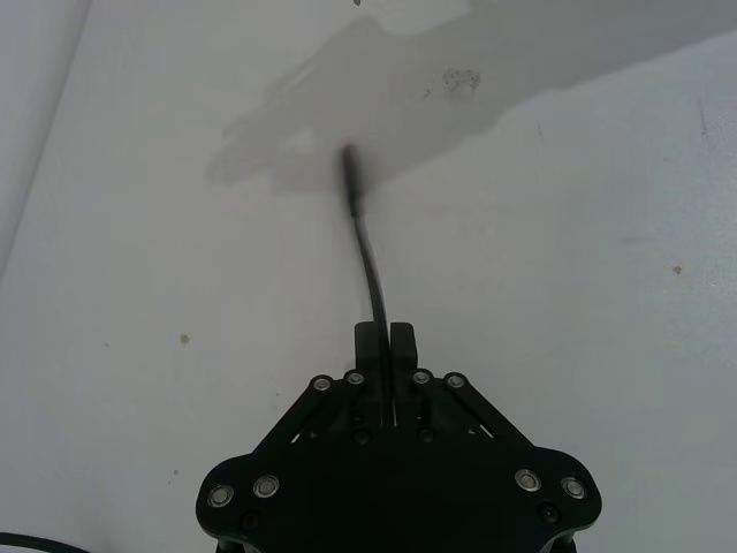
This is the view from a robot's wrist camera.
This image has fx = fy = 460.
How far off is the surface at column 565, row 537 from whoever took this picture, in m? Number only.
0.093
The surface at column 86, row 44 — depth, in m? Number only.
0.346
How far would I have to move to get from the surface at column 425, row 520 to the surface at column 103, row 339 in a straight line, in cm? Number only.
22.8
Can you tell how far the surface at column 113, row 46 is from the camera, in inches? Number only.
13.1
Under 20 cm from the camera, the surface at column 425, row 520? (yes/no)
yes
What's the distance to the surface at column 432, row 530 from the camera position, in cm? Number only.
8.9
